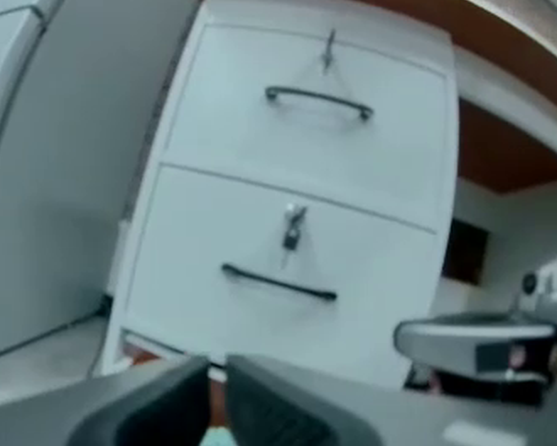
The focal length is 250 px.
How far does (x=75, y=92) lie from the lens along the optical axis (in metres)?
0.385

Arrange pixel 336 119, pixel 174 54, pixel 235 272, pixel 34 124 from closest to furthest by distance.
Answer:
pixel 235 272
pixel 336 119
pixel 34 124
pixel 174 54

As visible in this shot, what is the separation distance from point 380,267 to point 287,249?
98mm

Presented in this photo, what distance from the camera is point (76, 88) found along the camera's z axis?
1.270ft

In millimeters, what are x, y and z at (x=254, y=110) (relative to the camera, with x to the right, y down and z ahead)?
(-22, -119, 257)

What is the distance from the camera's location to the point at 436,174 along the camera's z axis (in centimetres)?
26.3

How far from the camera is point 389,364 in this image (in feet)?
0.815

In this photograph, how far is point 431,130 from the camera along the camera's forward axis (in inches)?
10.47

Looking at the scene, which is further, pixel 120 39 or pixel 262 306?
pixel 120 39

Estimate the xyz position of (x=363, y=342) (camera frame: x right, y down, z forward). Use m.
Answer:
(0.091, 0.119, 0.249)

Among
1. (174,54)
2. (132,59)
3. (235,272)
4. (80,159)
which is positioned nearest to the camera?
(235,272)

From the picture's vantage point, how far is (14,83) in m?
0.241

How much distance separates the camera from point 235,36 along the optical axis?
0.262m

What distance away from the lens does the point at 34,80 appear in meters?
0.277

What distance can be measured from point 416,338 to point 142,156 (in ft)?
2.865

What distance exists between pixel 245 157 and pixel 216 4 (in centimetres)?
21.9

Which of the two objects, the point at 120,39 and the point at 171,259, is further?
the point at 120,39

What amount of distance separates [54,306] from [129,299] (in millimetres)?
469

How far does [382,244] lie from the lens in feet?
0.838

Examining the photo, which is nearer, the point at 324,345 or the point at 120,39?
the point at 324,345

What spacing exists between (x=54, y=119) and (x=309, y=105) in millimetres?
476

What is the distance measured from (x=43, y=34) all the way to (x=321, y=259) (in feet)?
1.861

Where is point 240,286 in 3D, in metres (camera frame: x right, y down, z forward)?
(-0.036, 0.063, 0.245)
